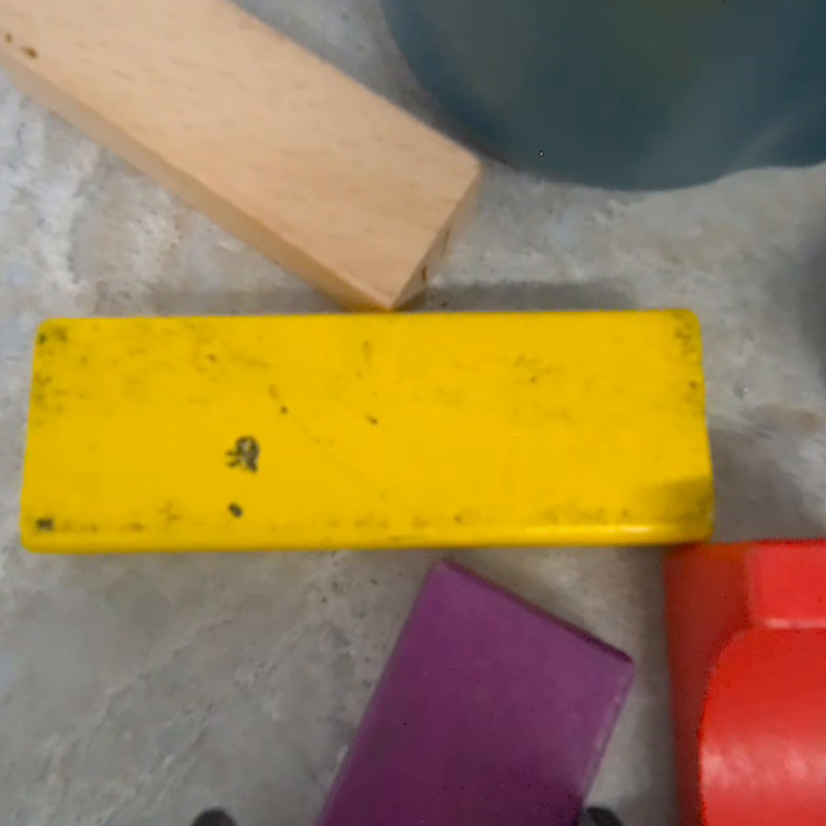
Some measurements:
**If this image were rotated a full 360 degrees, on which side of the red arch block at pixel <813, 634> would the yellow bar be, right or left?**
left

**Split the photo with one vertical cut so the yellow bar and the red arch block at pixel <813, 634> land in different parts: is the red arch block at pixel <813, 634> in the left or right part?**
right

